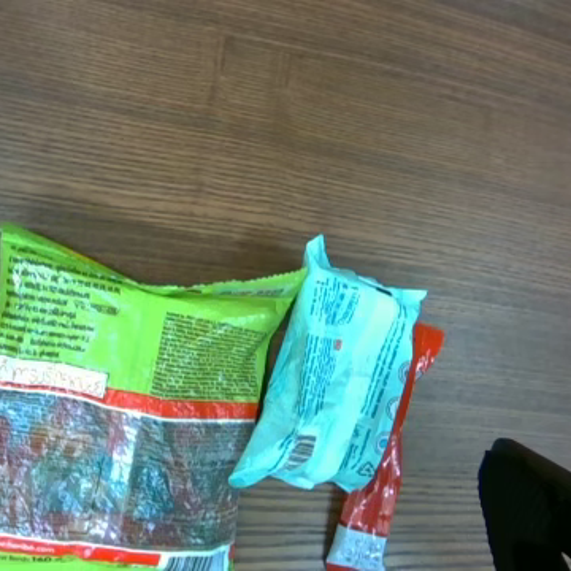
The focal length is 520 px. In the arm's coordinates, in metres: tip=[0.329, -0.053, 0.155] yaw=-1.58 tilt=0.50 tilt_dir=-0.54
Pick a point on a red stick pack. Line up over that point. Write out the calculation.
Red stick pack: pixel (368, 513)
Going straight down, the gripper lands at: (142, 351)
Error right in the picture ≈ 0.126 m
Error up in the picture ≈ -0.097 m
Picture right, in the arm's axes = (cos(yaw), sin(yaw)) = (cos(-1.58), sin(-1.58)) = (-0.009, -1.000)
Picture up, in the arm's axes = (-sin(yaw), cos(yaw)) = (1.000, -0.009)
Move = error right × picture right + error up × picture up = 0.126 × (-0.009, -1.000) + (-0.097) × (1.000, -0.009) = (-0.098, -0.125) m
Target = tip + move = (0.329, -0.053) + (-0.098, -0.125) = (0.231, -0.178) m
Distance to move = √((-0.098)² + (-0.125)²) = 0.159 m
Lined up before the move (within 0.02 m)? 0.159 ≥ 0.02, so no
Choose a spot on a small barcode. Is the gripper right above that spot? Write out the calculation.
Small barcode: pixel (300, 452)
Going straight down, the gripper lands at: (142, 351)
Error right in the picture ≈ 0.074 m
Error up in the picture ≈ -0.050 m
Picture right, in the arm's axes = (cos(yaw), sin(yaw)) = (cos(-1.58), sin(-1.58)) = (-0.009, -1.000)
Picture up, in the arm's axes = (-sin(yaw), cos(yaw)) = (1.000, -0.009)
Move = error right × picture right + error up × picture up = 0.074 × (-0.009, -1.000) + (-0.050) × (1.000, -0.009) = (-0.051, -0.074) m
Target = tip + move = (0.329, -0.053) + (-0.051, -0.074) = (0.278, -0.127) m
Distance to move = √((-0.051)² + (-0.074)²) = 0.090 m
Lined up (within 0.02 m)? 0.090 ≥ 0.02, so no
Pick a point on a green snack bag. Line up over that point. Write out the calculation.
Green snack bag: pixel (124, 371)
Going straight down, the gripper lands at: (142, 351)
Error right in the picture ≈ -0.008 m
Error up in the picture ≈ -0.009 m
Picture right, in the arm's axes = (cos(yaw), sin(yaw)) = (cos(-1.58), sin(-1.58)) = (-0.009, -1.000)
Picture up, in the arm's axes = (-sin(yaw), cos(yaw)) = (1.000, -0.009)
Move = error right × picture right + error up × picture up = -0.008 × (-0.009, -1.000) + (-0.009) × (1.000, -0.009) = (-0.009, 0.008) m
Target = tip + move = (0.329, -0.053) + (-0.009, 0.008) = (0.320, -0.045) m
Distance to move = √((-0.009)² + 0.008²) = 0.012 m
Lined up before the move (within 0.02 m)? 0.012 < 0.02, so yes
